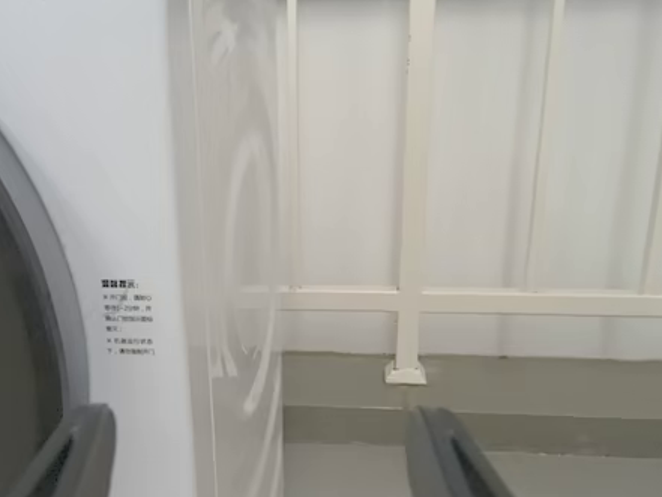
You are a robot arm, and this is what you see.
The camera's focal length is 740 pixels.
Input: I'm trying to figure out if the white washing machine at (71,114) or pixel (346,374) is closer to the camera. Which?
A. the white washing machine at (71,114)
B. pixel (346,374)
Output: A
